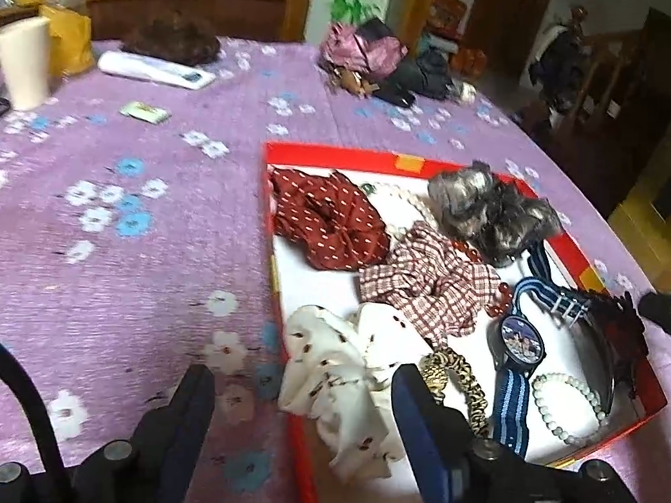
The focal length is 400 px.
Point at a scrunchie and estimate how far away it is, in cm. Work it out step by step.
Position in the image: (323, 213)
Opposite edges: (274, 219), (381, 219)
Size in pixels = 381 - 274 = 107 px
Physical size: about 6.5 cm
Depth = focal length * physical size / size in pixels = 400 * 6.5 / 107 = 24.3 cm
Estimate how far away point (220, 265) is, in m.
0.246
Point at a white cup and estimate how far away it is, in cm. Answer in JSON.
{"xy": [23, 44], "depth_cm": 30.0}
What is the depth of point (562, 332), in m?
0.246
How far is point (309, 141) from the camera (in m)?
0.377
